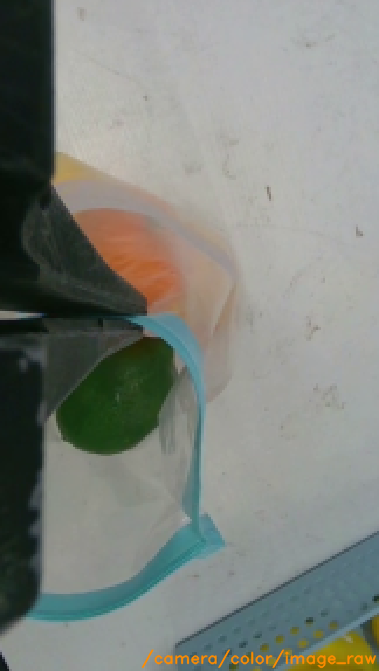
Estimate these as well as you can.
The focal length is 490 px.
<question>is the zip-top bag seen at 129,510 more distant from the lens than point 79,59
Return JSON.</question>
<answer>{"answer": true}</answer>
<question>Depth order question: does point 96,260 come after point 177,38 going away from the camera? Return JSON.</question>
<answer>{"answer": false}</answer>
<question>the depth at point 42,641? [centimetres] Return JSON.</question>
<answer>{"answer_cm": 41.7}</answer>
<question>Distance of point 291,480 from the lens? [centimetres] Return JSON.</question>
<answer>{"answer_cm": 45.6}</answer>
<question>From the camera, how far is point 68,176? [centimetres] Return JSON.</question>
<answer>{"answer_cm": 35.7}</answer>
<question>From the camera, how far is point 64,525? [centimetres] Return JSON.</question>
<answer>{"answer_cm": 40.8}</answer>
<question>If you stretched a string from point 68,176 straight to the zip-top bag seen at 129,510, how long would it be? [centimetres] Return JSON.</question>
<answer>{"answer_cm": 27.6}</answer>
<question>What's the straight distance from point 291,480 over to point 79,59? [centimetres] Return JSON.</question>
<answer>{"answer_cm": 39.5}</answer>
